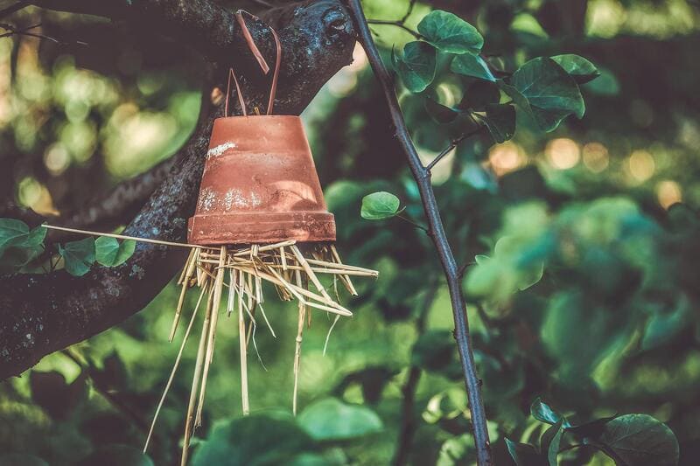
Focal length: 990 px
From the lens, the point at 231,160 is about 87.5 cm away.
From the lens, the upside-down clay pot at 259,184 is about 86.8 cm away.
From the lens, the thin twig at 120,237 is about 89.8 cm away.
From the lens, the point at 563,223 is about 55.9 cm away.
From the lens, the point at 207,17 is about 88.6 cm away.
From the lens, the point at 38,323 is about 89.2 cm away.
